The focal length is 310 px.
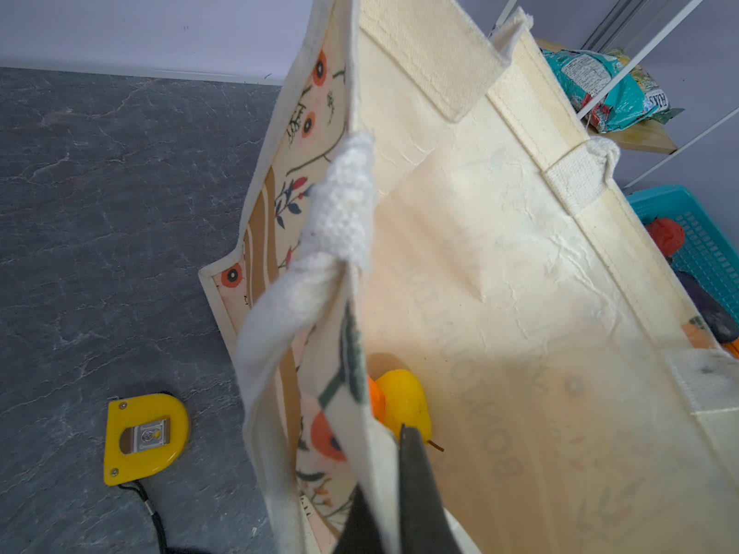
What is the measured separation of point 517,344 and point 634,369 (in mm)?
79

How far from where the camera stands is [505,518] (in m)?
0.245

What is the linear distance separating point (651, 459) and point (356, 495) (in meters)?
0.230

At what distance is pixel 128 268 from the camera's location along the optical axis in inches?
12.94

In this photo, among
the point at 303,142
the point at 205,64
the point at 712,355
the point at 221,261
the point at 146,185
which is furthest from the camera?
the point at 205,64

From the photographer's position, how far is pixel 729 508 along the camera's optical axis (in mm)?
164

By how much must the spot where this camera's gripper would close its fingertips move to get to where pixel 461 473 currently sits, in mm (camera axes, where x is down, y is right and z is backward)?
(113, 77, -178)

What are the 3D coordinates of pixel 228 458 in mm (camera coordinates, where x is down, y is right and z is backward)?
(150, -123, -287)

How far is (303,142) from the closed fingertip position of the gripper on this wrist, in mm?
105

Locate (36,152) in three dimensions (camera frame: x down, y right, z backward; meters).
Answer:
(-0.123, -0.349, -0.351)

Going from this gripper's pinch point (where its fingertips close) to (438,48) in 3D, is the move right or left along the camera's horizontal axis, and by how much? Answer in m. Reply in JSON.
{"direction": "right", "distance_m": 0.023}

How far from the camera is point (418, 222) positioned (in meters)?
0.245

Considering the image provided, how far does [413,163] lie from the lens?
16.2 cm

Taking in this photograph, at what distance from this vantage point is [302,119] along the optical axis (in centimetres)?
12.1

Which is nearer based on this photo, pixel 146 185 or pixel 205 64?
pixel 146 185

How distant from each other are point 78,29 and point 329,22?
0.484 metres

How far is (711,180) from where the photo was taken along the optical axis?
1.818 feet

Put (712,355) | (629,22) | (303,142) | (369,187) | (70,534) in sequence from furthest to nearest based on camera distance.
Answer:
(629,22) > (70,534) > (712,355) > (303,142) > (369,187)

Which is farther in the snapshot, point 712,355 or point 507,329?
point 507,329

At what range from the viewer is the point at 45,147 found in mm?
355

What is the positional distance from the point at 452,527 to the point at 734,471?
0.223 meters

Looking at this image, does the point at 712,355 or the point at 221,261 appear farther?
the point at 221,261

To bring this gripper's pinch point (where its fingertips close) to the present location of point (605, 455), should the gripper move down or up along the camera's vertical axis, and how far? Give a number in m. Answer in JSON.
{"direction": "down", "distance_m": 0.065}

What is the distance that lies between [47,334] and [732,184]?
39.43 inches

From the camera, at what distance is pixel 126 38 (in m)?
0.414

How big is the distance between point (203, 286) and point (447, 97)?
29.8cm

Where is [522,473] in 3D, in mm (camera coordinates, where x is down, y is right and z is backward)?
(148, 124, -245)
